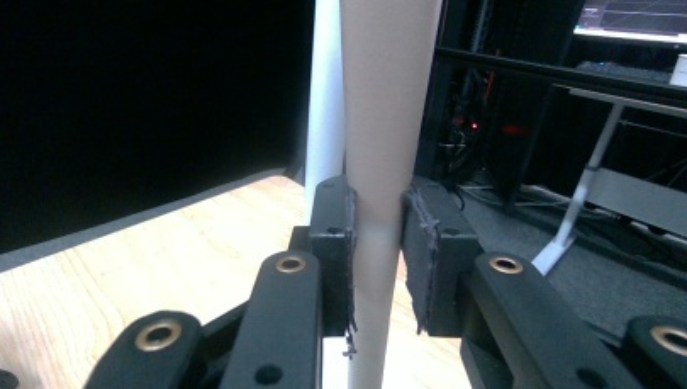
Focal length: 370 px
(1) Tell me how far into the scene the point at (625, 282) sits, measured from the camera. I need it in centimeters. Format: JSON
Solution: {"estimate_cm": 134.6}
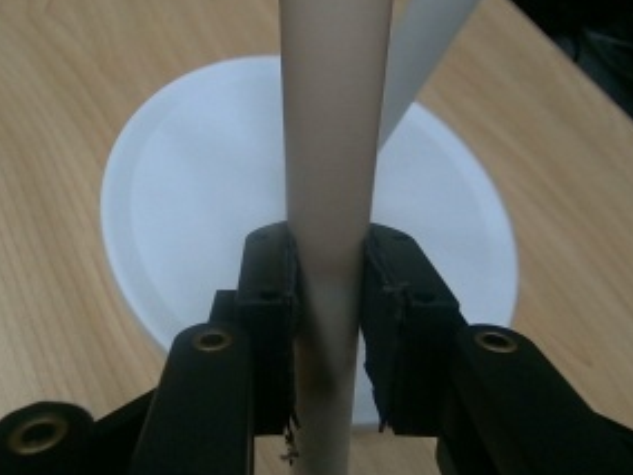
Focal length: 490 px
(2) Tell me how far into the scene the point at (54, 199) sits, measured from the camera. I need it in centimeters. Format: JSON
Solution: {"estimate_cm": 21.5}
